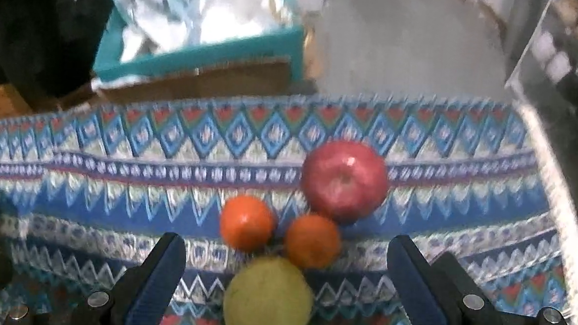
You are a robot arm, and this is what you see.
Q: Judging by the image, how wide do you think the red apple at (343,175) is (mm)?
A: 68 mm.
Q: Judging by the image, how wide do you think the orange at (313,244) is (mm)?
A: 43 mm.
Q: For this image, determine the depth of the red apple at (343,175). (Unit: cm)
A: 23.1 cm.
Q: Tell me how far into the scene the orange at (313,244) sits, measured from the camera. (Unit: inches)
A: 8.8 in.
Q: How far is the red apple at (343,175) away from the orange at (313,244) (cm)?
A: 5.7 cm.
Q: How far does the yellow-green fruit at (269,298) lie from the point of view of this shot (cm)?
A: 18.4 cm.
